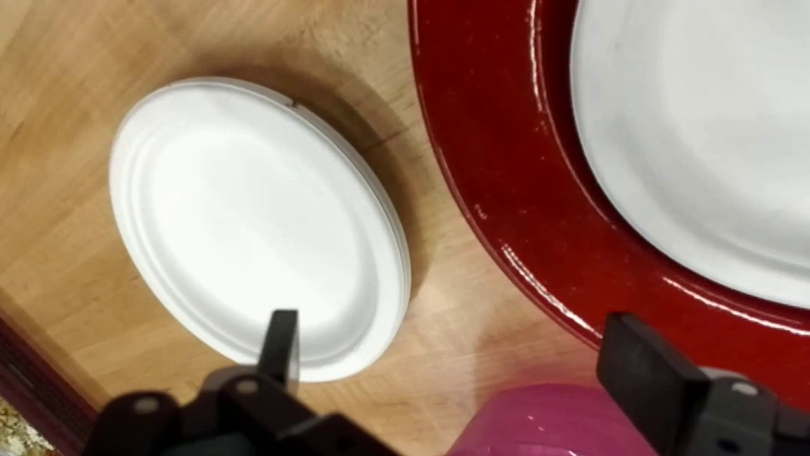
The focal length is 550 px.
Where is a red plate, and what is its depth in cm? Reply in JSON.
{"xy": [489, 43], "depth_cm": 15.6}
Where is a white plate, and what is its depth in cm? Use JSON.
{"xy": [260, 226], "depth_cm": 25.1}
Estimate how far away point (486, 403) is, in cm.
24.9
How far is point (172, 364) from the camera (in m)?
0.370
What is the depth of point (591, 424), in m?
0.205
